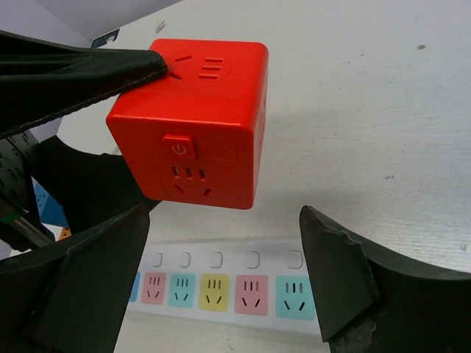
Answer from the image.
If the camera moved only as far as the plug at (195, 122) is away, would it still fall short of the white power strip at (221, 284)?
Yes.

If a torch held at the camera lights two identical objects, which ends up lit more weakly, the plug at (195, 122) or the white power strip at (221, 284)?
The white power strip.

